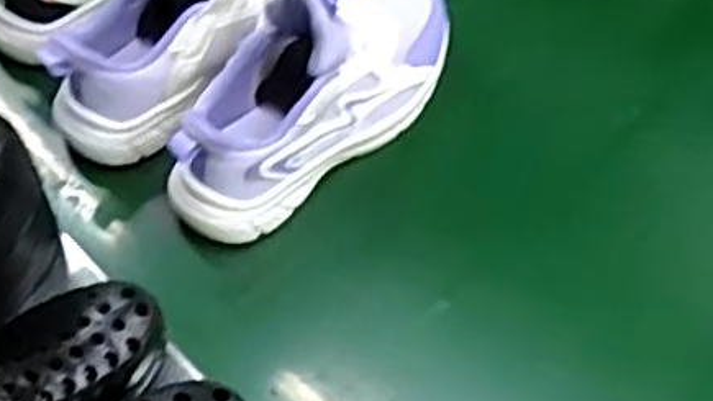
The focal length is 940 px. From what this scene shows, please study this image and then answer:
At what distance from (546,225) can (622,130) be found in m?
0.10

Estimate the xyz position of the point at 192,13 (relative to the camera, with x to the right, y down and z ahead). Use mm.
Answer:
(-109, -123, 626)

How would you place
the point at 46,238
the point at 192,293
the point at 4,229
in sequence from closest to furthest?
the point at 4,229, the point at 46,238, the point at 192,293

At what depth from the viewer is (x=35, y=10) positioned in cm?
68.6

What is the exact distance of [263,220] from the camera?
0.65 metres

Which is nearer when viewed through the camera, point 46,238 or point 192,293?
point 46,238

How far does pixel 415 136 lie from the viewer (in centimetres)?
70.7

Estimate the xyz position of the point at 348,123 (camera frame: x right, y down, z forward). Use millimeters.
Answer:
(-6, -53, 663)

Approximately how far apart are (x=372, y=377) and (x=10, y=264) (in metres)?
0.25

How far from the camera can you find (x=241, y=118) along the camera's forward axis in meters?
0.68

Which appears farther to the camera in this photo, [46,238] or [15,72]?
[15,72]

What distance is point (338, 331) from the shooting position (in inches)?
25.33

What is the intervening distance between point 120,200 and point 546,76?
1.100 ft

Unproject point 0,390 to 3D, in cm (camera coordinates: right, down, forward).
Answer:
(-19.2, 10.2, 48.7)

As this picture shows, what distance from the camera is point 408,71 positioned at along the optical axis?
696mm

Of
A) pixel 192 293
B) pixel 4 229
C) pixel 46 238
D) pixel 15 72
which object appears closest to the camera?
pixel 4 229

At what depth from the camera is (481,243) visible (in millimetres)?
667

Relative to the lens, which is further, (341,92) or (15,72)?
(15,72)

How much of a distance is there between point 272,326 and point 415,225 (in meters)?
0.13

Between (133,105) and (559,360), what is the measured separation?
1.114 ft

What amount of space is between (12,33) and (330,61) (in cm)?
26.4

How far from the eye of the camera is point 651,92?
2.418 ft

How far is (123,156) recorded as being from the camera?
676 millimetres
